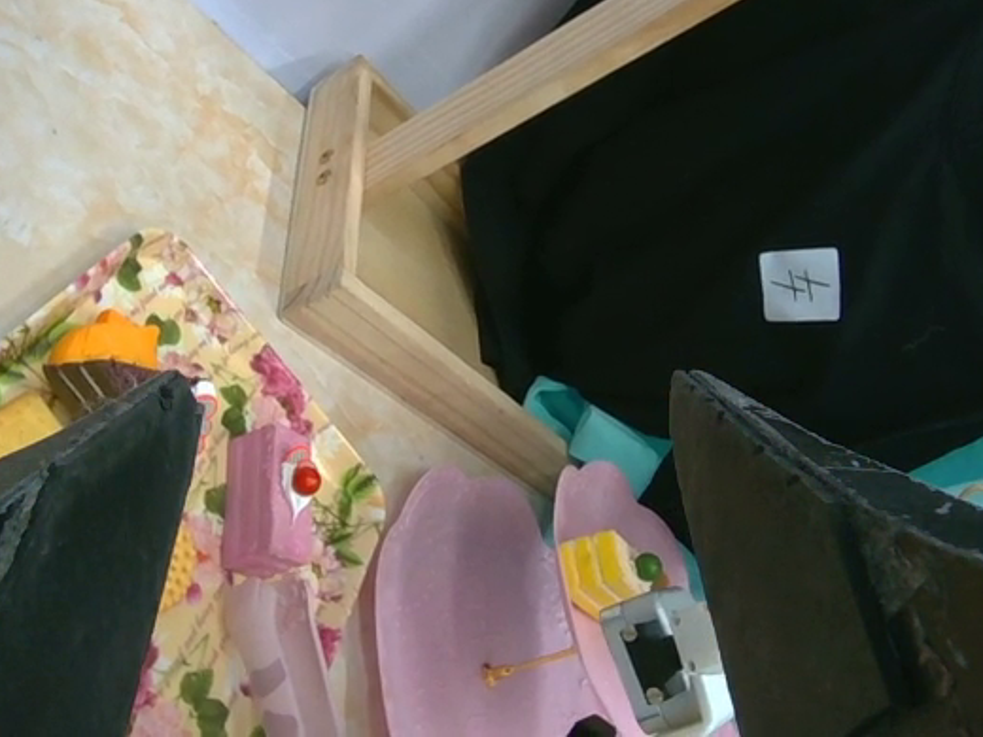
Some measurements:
**Planning a pinch grasp: is the pink cake block at <269, 537> narrower than the 2 in finger gap?**
yes

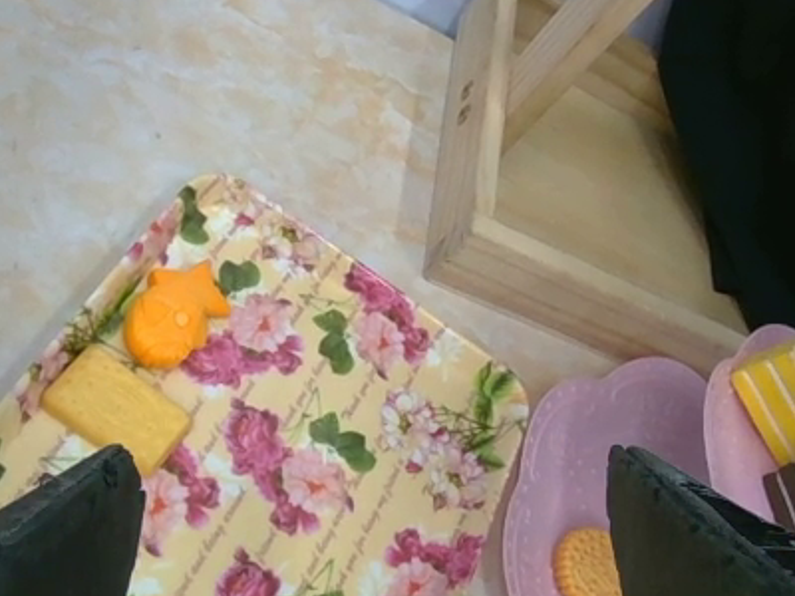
**Planning a pinch grasp: is the orange fish pastry at <167, 324> narrower than the 0.7 in finger gap?**
no

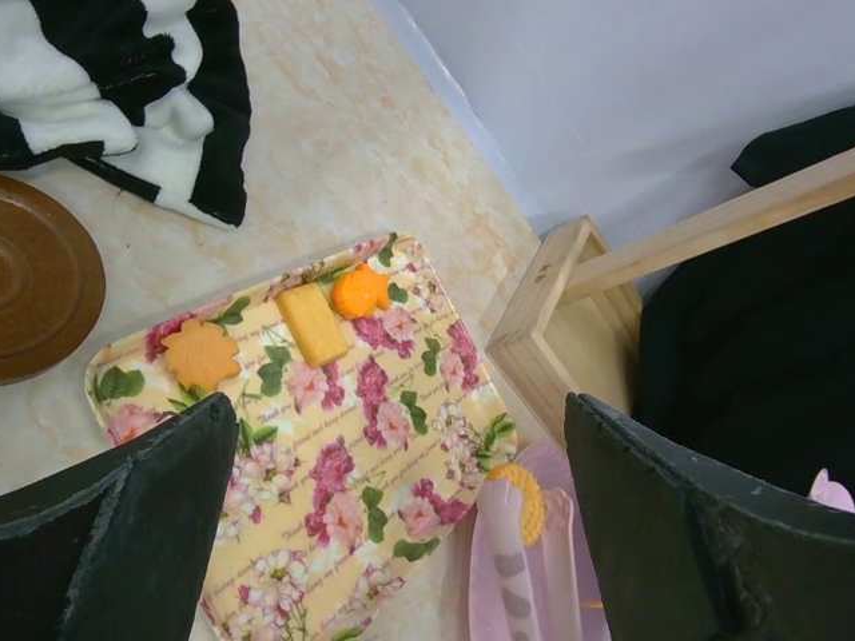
**Planning a pinch grasp: is the small orange pastry at <361, 286> narrower than the 3 in finger gap?**
yes

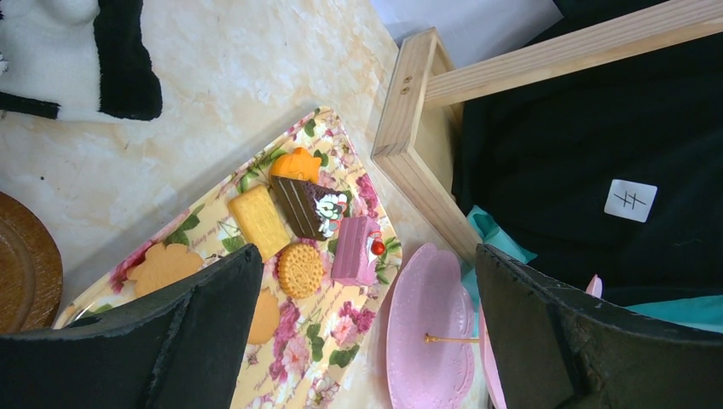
**Planning a pinch grasp: is the small yellow cake at <251, 206> narrower than the 3 in finger gap?**
yes

